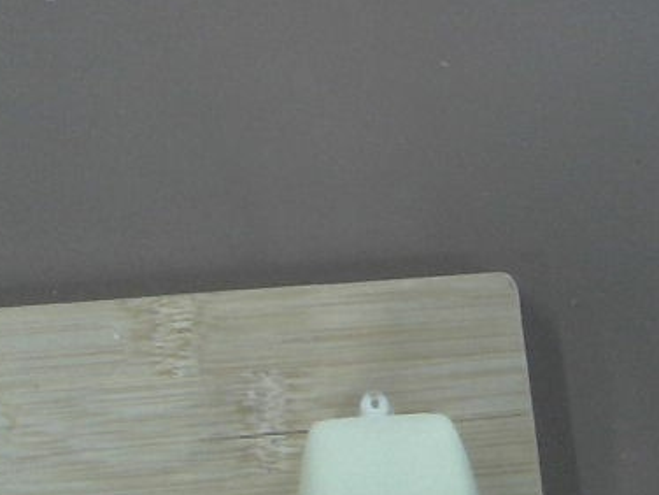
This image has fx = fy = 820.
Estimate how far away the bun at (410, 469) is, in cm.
15.6
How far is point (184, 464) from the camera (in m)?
0.19
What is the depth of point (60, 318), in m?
0.20
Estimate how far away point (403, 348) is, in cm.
20.0
